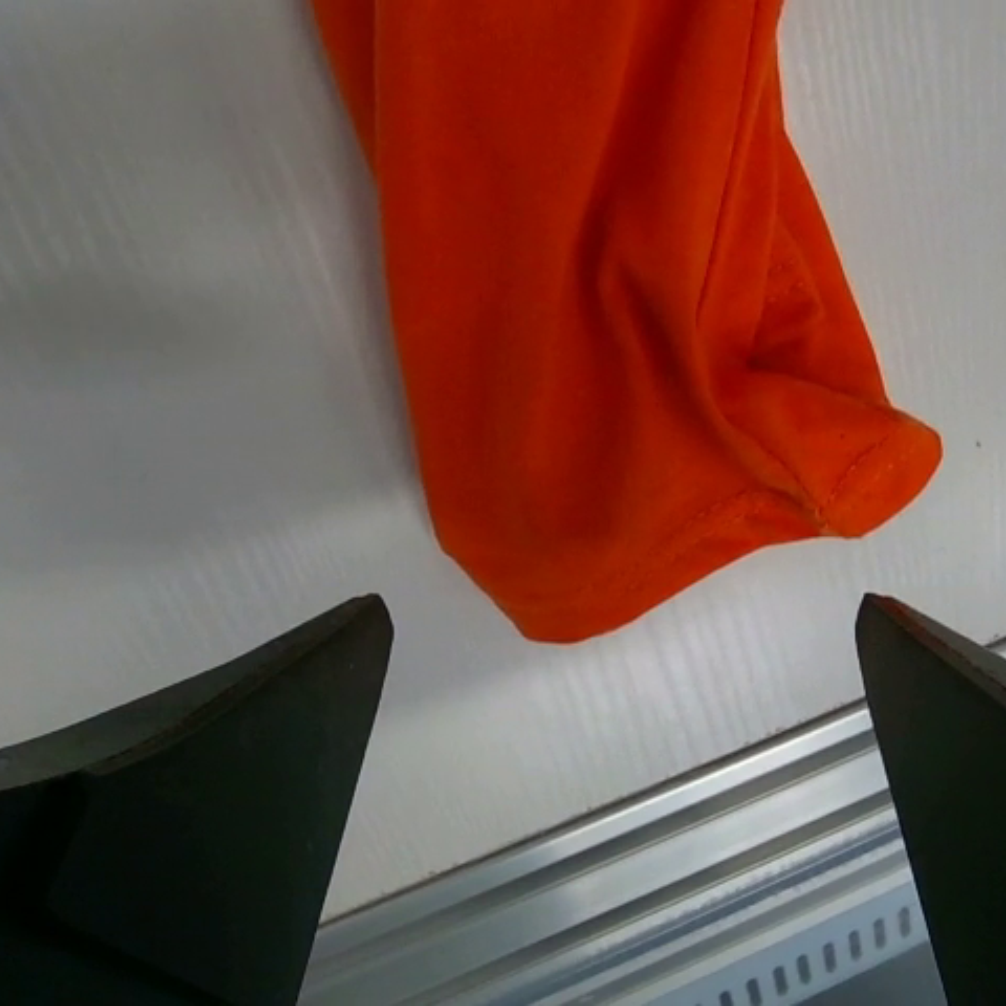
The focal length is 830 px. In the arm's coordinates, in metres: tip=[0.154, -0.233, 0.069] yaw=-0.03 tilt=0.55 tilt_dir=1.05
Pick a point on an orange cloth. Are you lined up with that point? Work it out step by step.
Orange cloth: at (646, 388)
Going straight down, the gripper lands at: (577, 535)
Error right in the image ≈ 0.014 m
Error up in the image ≈ 0.032 m
Image right, in the arm's axes = (cos(yaw), sin(yaw)) = (cos(-0.03), sin(-0.03)) = (1.000, -0.030)
Image up, in the arm's axes = (-sin(yaw), cos(yaw)) = (0.030, 1.000)
Move = error right × image right + error up × image up = 0.014 × (1.000, -0.030) + 0.032 × (0.030, 1.000) = (0.015, 0.032) m
Target = tip + move = (0.154, -0.233) + (0.015, 0.032) = (0.169, -0.201) m
Distance to move = √(0.015² + 0.032²) = 0.035 m
Lined up (within 0.02 m)? 0.035 ≥ 0.02, so no
